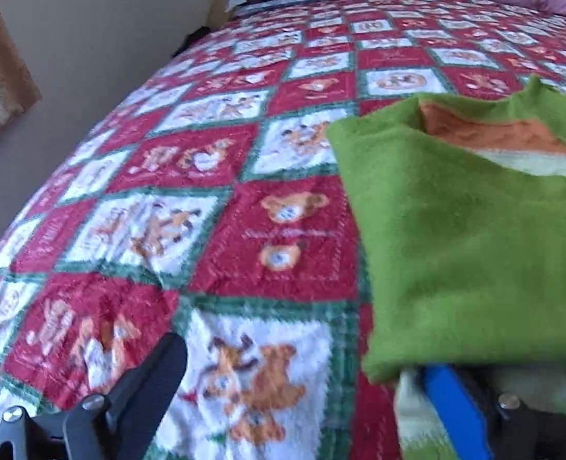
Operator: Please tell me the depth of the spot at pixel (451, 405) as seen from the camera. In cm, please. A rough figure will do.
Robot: approx. 7 centimetres
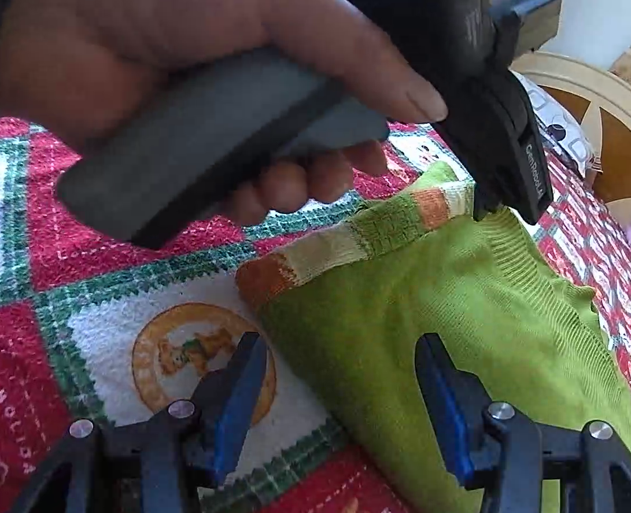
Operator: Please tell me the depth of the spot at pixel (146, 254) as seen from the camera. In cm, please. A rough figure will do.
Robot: approx. 13 centimetres
